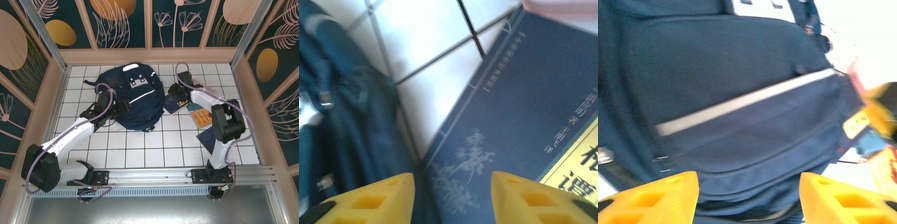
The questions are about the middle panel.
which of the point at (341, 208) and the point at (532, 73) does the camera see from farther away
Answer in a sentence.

It would be the point at (532, 73).

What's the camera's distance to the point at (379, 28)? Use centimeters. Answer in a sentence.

I'd estimate 21.4 centimeters.

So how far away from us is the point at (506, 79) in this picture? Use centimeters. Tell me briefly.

Roughly 14.2 centimeters.

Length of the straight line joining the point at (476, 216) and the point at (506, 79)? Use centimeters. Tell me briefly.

Estimated: 11.5 centimeters.

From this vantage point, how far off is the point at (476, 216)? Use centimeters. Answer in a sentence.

The point at (476, 216) sits about 15.3 centimeters away.

